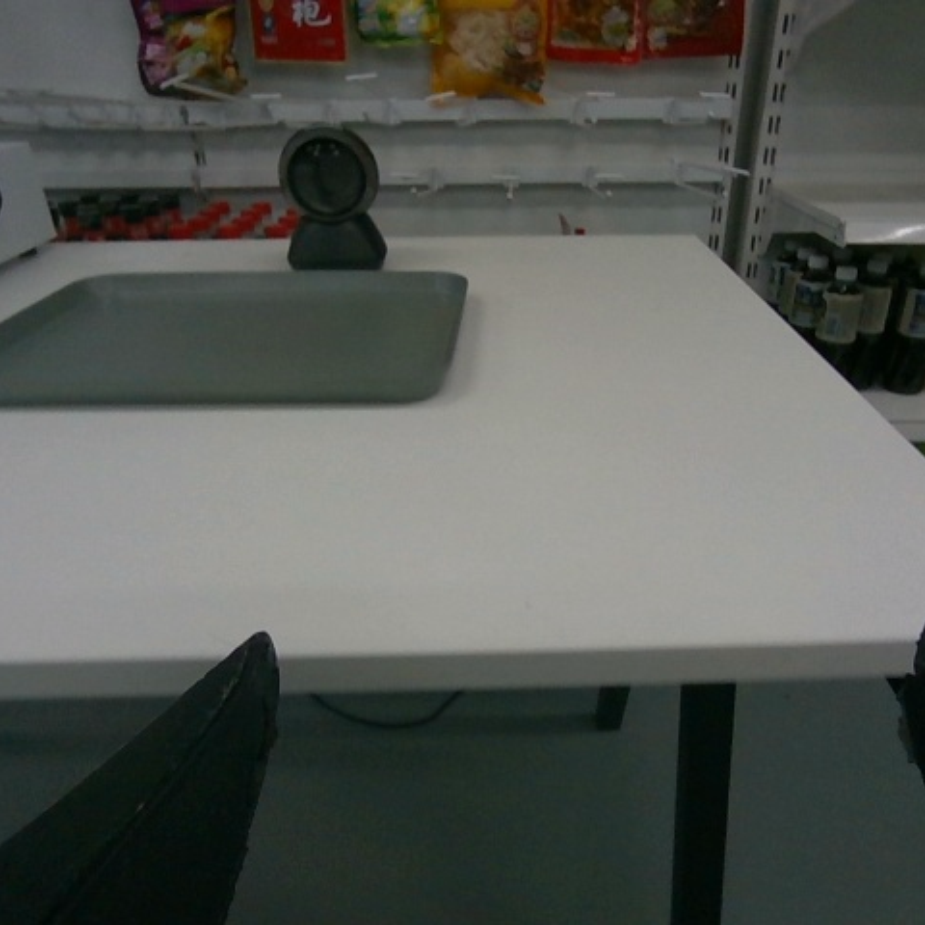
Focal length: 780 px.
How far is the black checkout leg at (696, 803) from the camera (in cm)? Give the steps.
True span ≈ 4.2 cm
Endpoints: (676, 803), (726, 805)
Span in pixels = √((726 − 676)² + (805 − 803)²) = 50 px
Distance = focal length × true span / span in pixels = 780 × 4.2 / 50 = 65.5 cm
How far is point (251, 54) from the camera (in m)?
1.23
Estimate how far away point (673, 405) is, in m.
0.52
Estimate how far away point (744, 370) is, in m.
0.57
